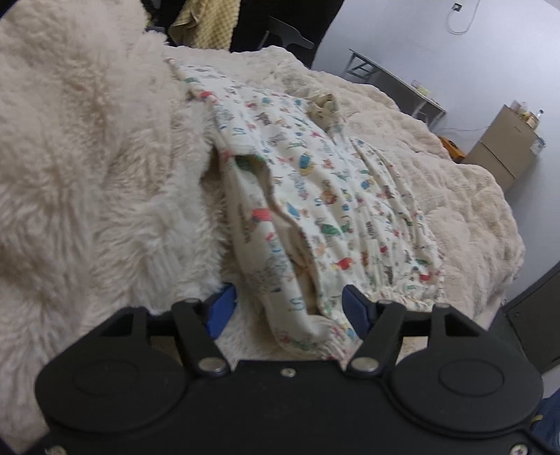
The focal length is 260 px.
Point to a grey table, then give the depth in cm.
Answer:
[392,77], 181.2 cm

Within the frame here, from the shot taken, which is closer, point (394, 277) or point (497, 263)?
point (394, 277)

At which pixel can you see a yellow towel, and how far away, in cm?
(202, 24), 104.3 cm

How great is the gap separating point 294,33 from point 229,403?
1.881 metres

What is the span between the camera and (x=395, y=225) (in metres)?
0.342

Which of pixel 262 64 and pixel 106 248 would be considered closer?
pixel 106 248

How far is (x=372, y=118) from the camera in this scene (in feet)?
3.259

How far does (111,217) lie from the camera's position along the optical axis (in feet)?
0.292

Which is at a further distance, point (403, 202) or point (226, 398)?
point (403, 202)

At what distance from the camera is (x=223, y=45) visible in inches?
47.92

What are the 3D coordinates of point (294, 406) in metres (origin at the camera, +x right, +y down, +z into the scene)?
(0.001, 0.036, 0.044)

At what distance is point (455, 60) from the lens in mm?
1567

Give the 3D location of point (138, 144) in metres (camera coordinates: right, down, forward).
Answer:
(-0.068, -0.039, 0.099)

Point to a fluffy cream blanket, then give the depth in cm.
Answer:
(80,167), 6.8 cm

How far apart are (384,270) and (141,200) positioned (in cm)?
26.7

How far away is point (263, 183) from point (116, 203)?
0.093m

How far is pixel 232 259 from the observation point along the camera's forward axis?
150 millimetres

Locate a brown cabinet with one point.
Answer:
(504, 147)

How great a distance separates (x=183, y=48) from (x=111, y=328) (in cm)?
115.1

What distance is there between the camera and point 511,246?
56.1 cm

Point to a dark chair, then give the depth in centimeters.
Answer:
(287, 35), 139.2 centimeters

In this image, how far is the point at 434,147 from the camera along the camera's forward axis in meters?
1.140
